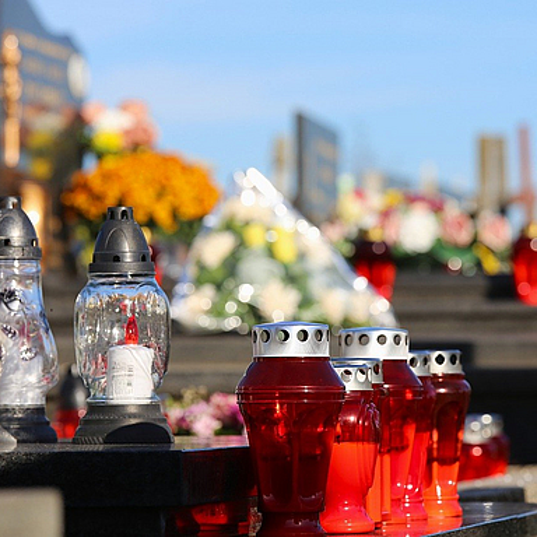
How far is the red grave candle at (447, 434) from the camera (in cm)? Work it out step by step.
Opposite edges: (450, 349), (443, 519)
Physical size ≈ 40.7 cm
Size in the image = √((450 − 443)² + (519 − 349)²) = 170 px
Focal length ≈ 1760 px
Depth = focal length × physical size / size in the image = 1760 × 40.7 / 170 = 421.4 cm
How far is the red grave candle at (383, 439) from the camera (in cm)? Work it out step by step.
Opposite edges: (344, 358), (380, 525)
Physical size ≈ 37.0 cm
Size in the image = √((380 − 344)² + (525 − 358)²) = 171 px
Depth = focal length × physical size / size in the image = 1760 × 37.0 / 171 = 380.8 cm
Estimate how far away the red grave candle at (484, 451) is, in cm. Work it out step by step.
Opposite edges: (483, 413), (483, 478)
Physical size ≈ 23.6 cm
Size in the image = 478 − 413 = 65 px
Depth = focal length × physical size / size in the image = 1760 × 23.6 / 65 = 639.0 cm
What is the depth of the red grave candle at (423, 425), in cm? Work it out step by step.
Opposite edges: (423, 350), (417, 521)
Physical size ≈ 38.9 cm
Size in the image = √((423 − 417)² + (521 − 350)²) = 171 px
Depth = focal length × physical size / size in the image = 1760 × 38.9 / 171 = 400.4 cm
